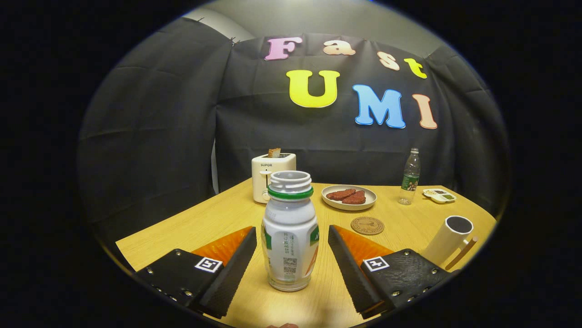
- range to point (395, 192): 53cm
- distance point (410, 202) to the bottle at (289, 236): 51cm
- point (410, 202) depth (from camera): 41cm
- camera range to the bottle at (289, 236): 11cm
